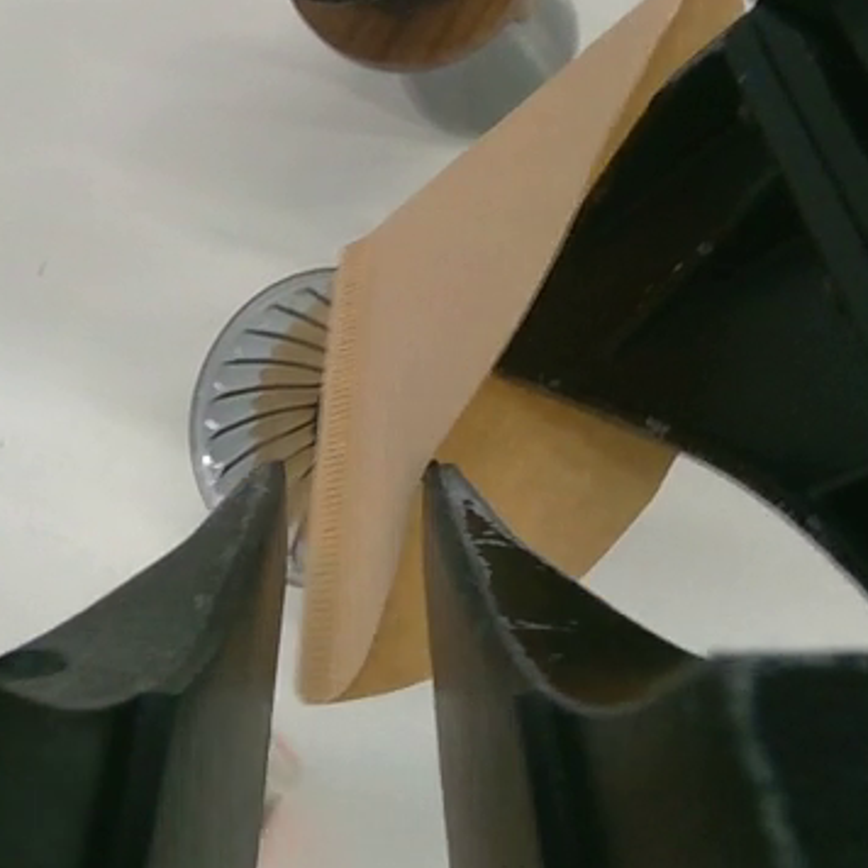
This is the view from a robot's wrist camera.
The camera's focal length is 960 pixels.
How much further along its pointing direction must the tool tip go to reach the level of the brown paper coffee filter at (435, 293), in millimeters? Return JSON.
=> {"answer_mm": 39}
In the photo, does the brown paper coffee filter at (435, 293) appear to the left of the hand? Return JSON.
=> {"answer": false}
